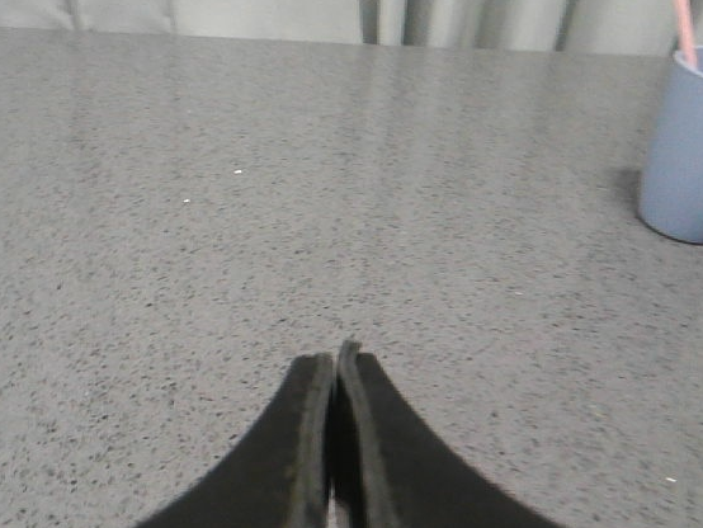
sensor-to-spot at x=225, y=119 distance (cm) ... 48.7
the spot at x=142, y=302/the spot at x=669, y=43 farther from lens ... spot at x=669, y=43
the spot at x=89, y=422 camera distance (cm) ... 25.6
